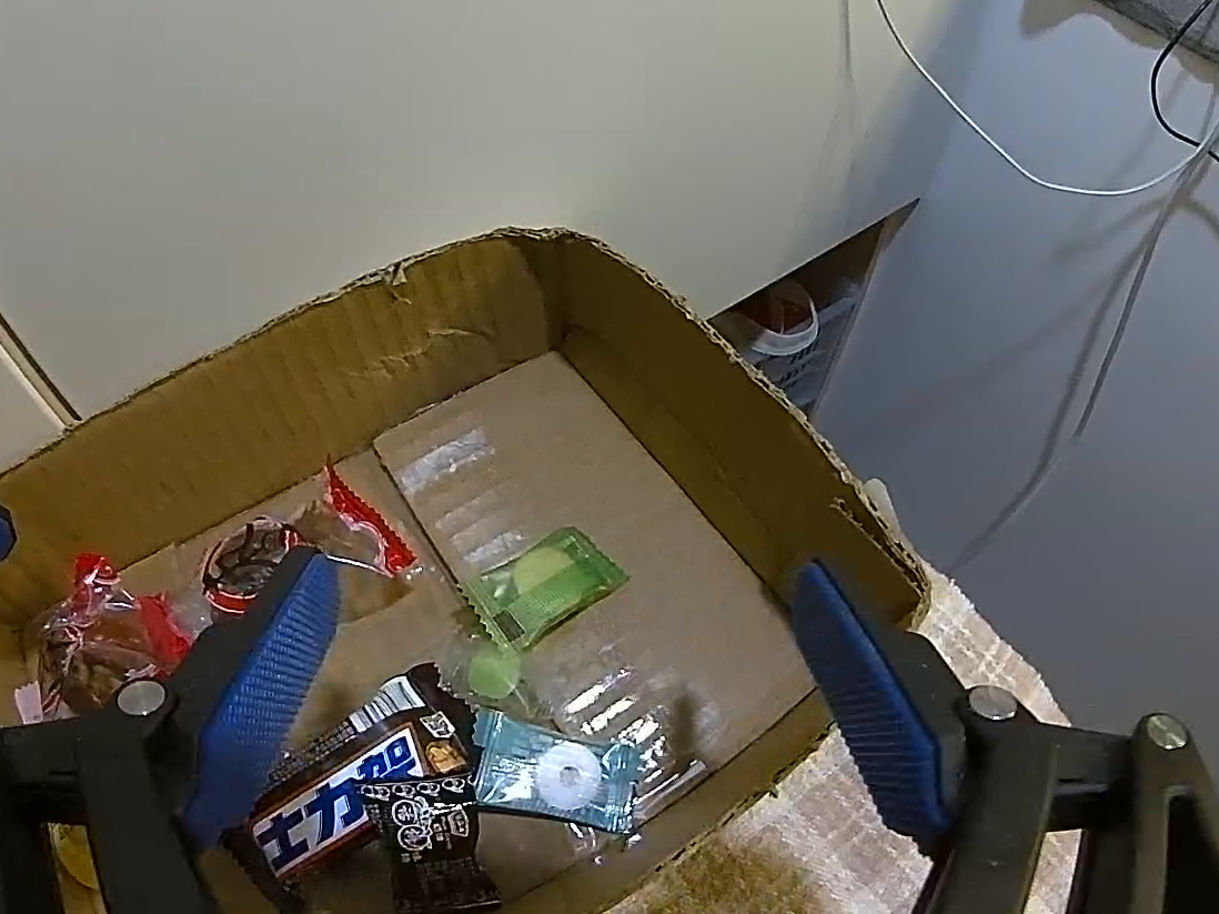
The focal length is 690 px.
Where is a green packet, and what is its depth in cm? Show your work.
Pixel: (558, 576)
Endpoints: (523, 553), (567, 619)
Apparent span = √((567 − 523)² + (619 − 553)²) = 79 px
True span ≈ 2.2 cm
Distance from the camera = focal length × true span ÷ apparent span = 690 × 2.2 ÷ 79 = 19.2 cm
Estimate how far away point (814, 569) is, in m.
0.10
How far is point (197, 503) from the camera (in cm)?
20.5
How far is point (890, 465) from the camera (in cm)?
73.5
